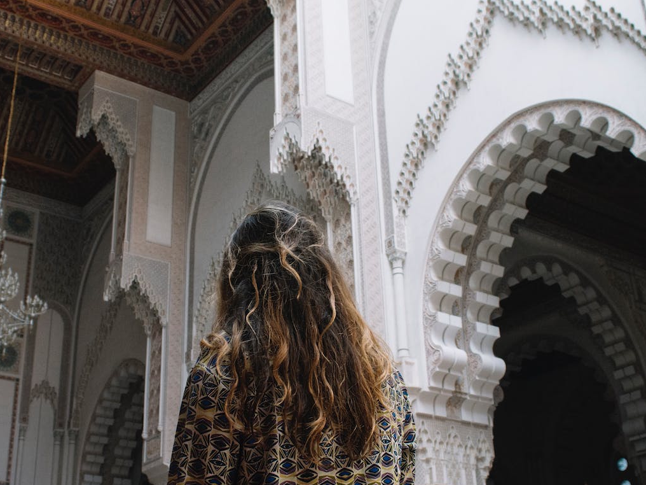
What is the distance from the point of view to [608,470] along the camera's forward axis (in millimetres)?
11800

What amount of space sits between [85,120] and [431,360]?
4.53 meters

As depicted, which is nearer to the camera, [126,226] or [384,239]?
[384,239]

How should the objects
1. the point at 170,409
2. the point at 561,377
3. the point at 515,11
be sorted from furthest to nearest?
the point at 561,377, the point at 170,409, the point at 515,11

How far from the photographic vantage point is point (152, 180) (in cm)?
886

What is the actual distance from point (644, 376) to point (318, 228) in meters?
8.09

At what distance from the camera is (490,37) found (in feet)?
20.1

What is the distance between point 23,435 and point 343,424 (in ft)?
31.2

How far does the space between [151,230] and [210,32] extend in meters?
1.89

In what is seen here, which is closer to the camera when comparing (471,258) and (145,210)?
(471,258)

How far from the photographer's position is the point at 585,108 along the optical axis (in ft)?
17.9

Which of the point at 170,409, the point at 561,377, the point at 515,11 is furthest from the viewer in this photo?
the point at 561,377

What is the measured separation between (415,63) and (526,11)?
987 mm

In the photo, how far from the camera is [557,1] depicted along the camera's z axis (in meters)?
5.67

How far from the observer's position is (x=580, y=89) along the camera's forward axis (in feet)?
18.0

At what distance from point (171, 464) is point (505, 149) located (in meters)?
4.88

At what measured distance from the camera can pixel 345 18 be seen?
7.19 m

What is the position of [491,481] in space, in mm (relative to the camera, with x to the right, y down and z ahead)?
(2072, 2937, 11820)

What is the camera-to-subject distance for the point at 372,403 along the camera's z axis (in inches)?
53.2

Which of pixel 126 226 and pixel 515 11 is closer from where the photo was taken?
pixel 515 11

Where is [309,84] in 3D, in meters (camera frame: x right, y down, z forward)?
(-0.10, -1.09, 6.65)

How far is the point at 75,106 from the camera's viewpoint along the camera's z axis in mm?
10613

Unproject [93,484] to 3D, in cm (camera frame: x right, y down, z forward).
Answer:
(-248, 261, 1022)
